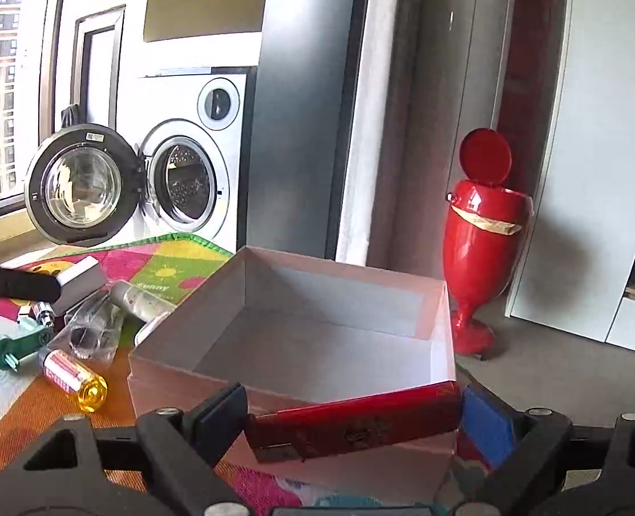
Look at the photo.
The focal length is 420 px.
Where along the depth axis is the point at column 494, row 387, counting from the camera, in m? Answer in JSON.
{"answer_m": 1.189}

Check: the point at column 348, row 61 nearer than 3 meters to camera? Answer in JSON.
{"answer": true}

